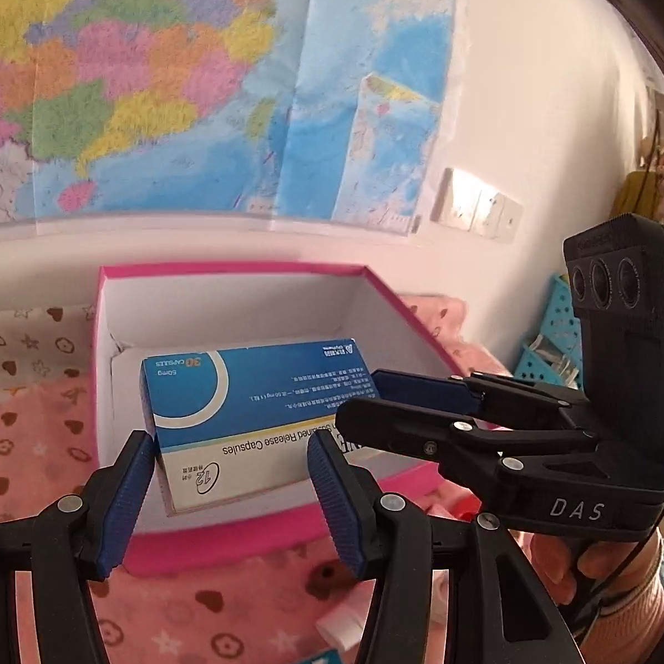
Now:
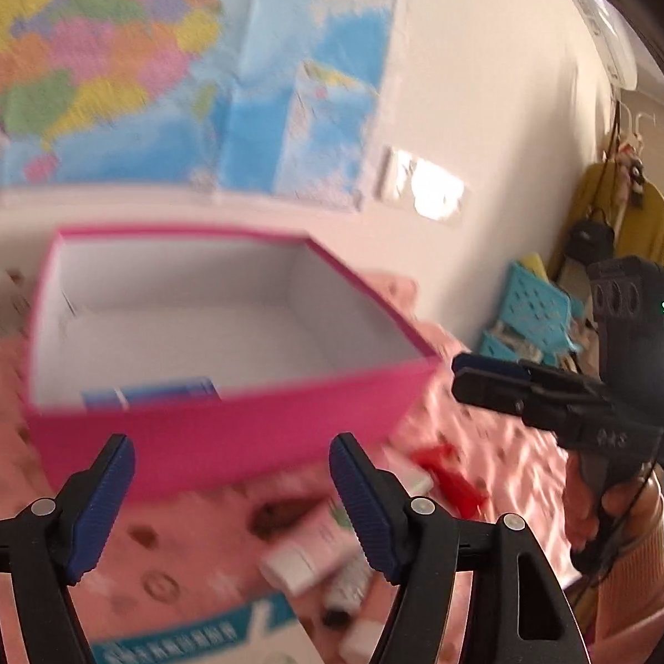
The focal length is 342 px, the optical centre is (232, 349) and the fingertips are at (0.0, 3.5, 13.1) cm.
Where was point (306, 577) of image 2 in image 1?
[357, 635]
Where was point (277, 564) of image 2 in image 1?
[332, 624]
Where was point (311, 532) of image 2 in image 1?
[364, 595]
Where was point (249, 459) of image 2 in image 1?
[309, 522]
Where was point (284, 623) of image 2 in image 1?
out of view
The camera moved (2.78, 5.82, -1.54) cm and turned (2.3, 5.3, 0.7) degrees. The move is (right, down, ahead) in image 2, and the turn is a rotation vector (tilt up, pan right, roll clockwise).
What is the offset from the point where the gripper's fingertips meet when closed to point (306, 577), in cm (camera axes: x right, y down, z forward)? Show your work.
In image 1: (357, 635)
Lens distortion: too large to triangulate
Depth ≈ 16.5 cm
Right of the camera ≈ 4.4 cm
Down from the camera ≈ 13.4 cm
Offset = (right, down, depth) − fingertips = (4.4, 13.4, 16.5) − (0.0, 3.5, 13.1) = (4.4, 9.9, 3.4) cm
Would closing now pinch that exact spot? no
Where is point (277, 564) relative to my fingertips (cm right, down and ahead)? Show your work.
In image 1: (332, 624)
Lens distortion: too large to triangulate
Depth ≈ 16.8 cm
Right of the camera ≈ 2.6 cm
Down from the camera ≈ 12.4 cm
Offset = (right, down, depth) − fingertips = (2.6, 12.4, 16.8) − (0.0, 3.5, 13.1) = (2.6, 8.9, 3.7) cm
Would closing now pinch that exact spot? no
